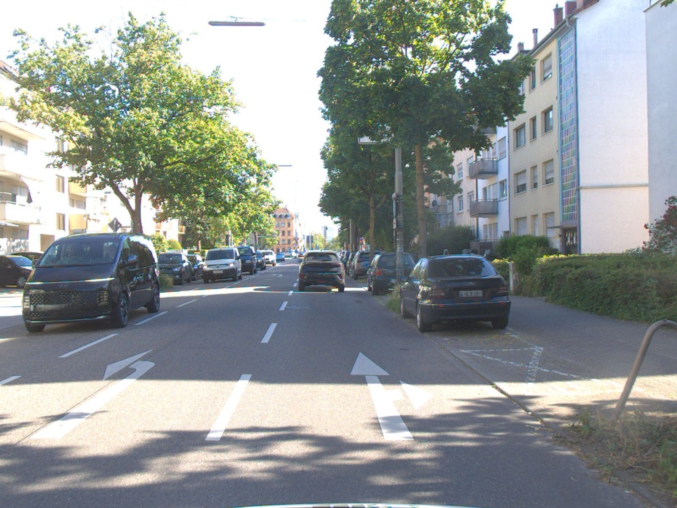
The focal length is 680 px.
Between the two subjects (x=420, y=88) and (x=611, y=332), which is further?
(x=420, y=88)

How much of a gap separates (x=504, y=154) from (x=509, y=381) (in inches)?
1628

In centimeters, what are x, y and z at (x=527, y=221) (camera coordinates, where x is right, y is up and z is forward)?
(1154, 188, 4175)

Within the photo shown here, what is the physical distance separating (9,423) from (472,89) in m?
12.8

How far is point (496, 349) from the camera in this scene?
10581mm

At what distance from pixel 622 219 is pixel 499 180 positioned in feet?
51.4

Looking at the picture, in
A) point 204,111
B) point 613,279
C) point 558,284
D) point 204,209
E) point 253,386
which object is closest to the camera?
point 253,386

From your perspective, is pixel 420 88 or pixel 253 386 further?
pixel 420 88

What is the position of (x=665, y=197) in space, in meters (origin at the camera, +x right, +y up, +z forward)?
(12.78, 2.12, 26.84)

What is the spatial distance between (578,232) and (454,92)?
18.2m

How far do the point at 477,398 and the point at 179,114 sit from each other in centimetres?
2679

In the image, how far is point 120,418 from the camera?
613cm

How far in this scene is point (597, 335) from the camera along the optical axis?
454 inches

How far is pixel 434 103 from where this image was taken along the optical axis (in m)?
15.2

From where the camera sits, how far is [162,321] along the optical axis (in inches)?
582

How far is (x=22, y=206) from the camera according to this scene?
41.4 metres

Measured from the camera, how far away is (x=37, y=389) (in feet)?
25.1

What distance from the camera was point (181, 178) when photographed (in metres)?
31.4

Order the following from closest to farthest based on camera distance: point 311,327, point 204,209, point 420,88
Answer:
point 311,327
point 420,88
point 204,209

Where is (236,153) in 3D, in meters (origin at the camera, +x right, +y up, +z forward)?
(-4.59, 4.28, 30.54)

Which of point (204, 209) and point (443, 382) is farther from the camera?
point (204, 209)

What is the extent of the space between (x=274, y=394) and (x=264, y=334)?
5.07 metres

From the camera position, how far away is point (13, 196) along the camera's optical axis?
4346 centimetres
